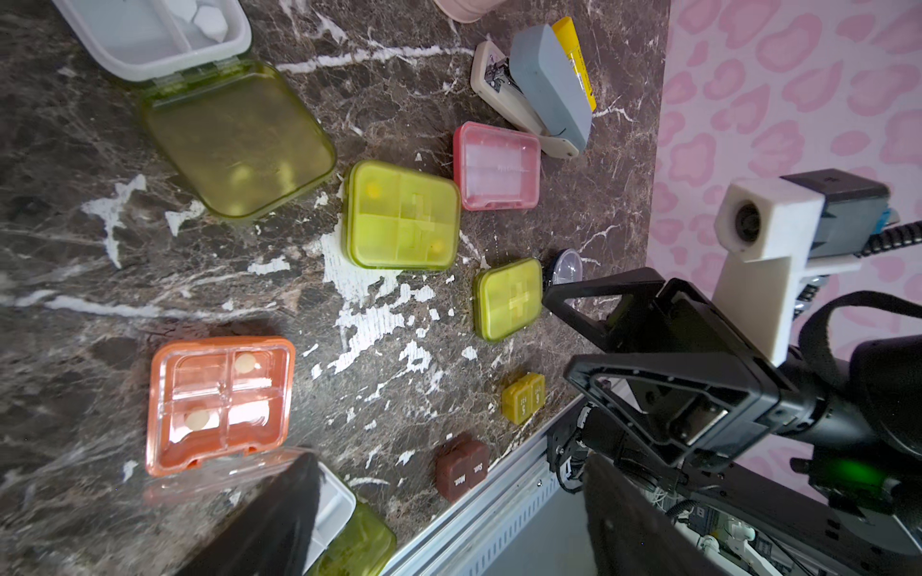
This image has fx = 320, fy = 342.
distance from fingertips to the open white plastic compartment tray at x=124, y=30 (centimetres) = 22
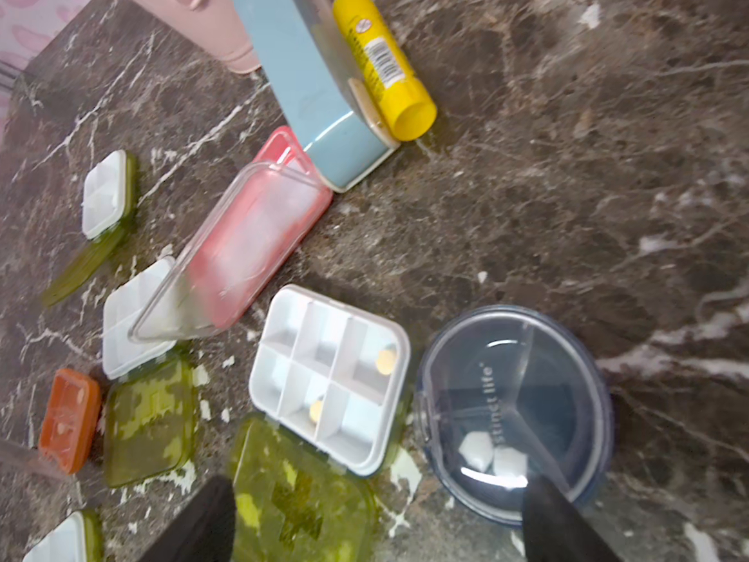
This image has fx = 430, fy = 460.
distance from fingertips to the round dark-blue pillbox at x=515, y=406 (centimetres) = 9
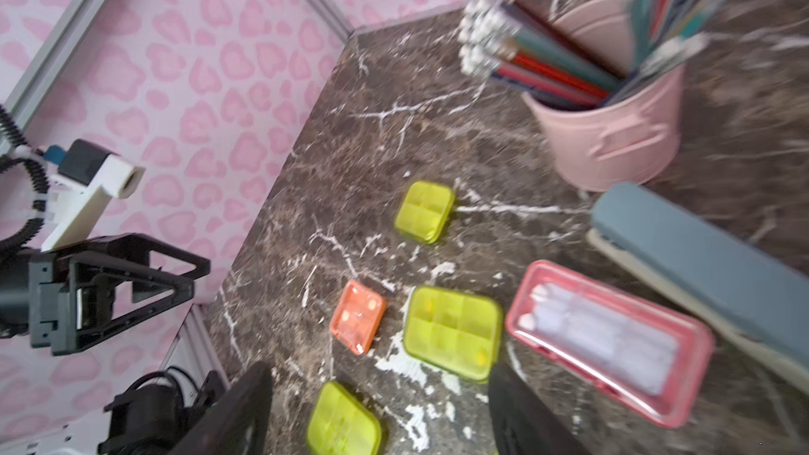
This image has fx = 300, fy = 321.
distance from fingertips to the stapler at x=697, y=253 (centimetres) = 21
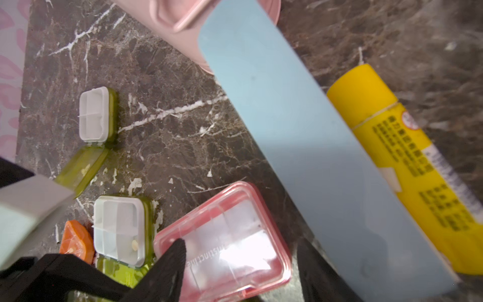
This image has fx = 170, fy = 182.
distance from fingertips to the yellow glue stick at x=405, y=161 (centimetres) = 9
